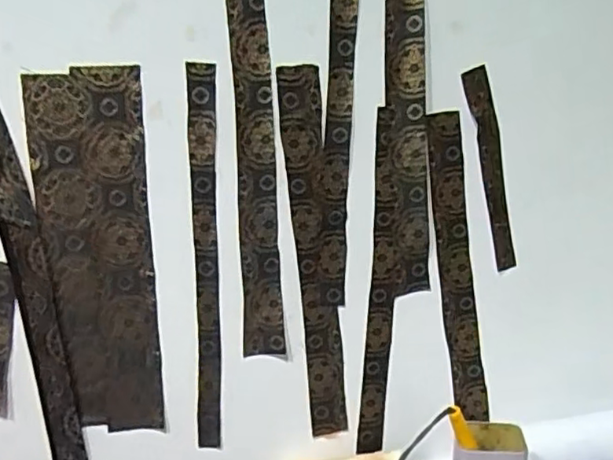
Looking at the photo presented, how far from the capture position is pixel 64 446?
70.6cm

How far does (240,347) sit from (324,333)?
10.3cm

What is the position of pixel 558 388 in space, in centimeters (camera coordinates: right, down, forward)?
(35.5, 22.3, 87.4)

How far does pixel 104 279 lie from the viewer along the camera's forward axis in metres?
0.68

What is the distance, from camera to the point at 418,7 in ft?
2.27

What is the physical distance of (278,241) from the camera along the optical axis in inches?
27.97

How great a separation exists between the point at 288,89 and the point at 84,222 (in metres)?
0.27

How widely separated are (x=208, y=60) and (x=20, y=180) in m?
0.23

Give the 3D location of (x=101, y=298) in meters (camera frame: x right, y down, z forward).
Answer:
(-0.225, 0.075, 0.683)

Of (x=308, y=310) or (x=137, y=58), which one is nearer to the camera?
(x=137, y=58)

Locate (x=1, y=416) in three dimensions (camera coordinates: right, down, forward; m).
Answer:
(-0.338, 0.207, 0.689)

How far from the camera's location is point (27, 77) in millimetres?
624

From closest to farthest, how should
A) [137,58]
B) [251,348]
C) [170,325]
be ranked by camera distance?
[137,58] < [251,348] < [170,325]

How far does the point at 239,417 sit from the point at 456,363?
0.947 ft

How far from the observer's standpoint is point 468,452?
643mm

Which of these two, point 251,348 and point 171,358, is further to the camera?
point 171,358

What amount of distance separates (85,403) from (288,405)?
0.24 metres

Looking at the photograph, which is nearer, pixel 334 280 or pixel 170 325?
pixel 334 280

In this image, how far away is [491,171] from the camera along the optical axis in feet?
2.48

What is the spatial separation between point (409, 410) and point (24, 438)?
18.01 inches

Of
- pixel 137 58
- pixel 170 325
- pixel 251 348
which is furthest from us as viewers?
pixel 170 325

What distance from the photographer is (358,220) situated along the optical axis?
748 mm

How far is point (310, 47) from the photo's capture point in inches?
37.94
